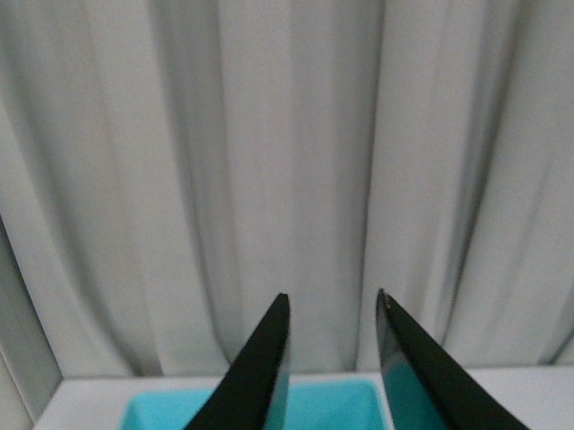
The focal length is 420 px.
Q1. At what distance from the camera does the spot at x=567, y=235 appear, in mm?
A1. Approximately 418 mm.

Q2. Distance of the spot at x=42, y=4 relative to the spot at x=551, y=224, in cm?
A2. Around 50.2 cm, point to point.

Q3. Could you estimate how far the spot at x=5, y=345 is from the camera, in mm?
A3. That's 445 mm.

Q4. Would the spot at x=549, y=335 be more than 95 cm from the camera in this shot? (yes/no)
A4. no

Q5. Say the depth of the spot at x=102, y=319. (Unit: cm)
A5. Estimated at 48.8 cm.

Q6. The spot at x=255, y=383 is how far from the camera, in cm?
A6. Around 7.0 cm.

